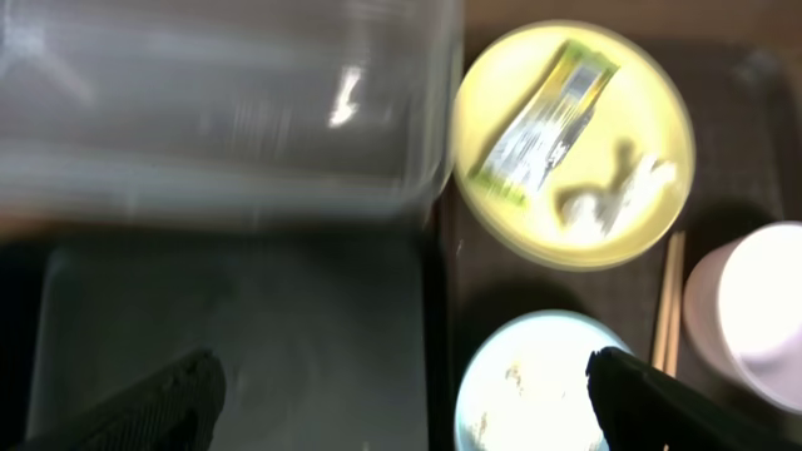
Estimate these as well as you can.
[request] After going 7cm forward, am I still short of the white bowl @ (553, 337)? (yes/no)
[reply] Yes.
[request] Estimate how far the white bowl sits to the left or right of the gripper tips. In centimeters, please.
[reply] Right: 10.4cm.
